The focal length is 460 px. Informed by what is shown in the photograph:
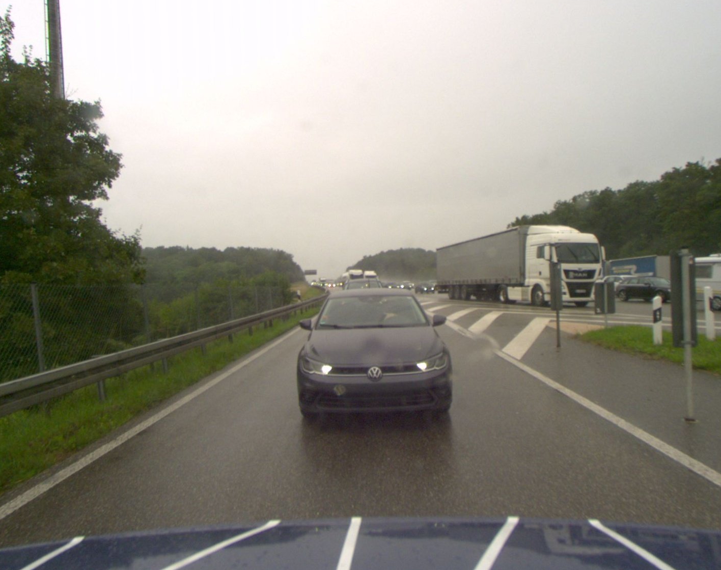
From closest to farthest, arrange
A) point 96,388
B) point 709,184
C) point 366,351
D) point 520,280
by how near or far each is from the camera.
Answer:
point 366,351 → point 96,388 → point 520,280 → point 709,184

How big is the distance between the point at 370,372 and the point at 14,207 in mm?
6901

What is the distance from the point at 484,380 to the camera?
297 inches

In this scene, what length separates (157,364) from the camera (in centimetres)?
745

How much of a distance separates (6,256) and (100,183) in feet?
10.6

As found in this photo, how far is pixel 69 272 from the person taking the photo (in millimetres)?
7508

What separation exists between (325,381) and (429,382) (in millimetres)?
1205

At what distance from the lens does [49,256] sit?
7593 millimetres

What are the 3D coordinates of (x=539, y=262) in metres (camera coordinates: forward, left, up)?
(22.01, -8.48, 1.05)

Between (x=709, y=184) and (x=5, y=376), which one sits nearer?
(x=5, y=376)

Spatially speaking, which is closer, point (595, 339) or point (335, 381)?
point (335, 381)

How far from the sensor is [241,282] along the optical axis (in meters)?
25.0

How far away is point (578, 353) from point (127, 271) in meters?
9.29

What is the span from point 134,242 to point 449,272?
26.7 m

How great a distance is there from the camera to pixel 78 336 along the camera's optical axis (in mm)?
7939

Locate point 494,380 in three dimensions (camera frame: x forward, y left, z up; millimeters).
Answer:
(7503, -2161, -1549)

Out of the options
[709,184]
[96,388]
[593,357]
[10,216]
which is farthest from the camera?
[709,184]

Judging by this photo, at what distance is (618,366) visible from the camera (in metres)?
8.14

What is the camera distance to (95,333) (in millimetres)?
8989

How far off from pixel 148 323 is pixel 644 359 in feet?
31.3

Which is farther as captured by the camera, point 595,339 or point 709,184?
point 709,184

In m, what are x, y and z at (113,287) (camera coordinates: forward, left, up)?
(8.26, 4.44, -0.04)

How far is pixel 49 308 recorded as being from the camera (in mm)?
7372
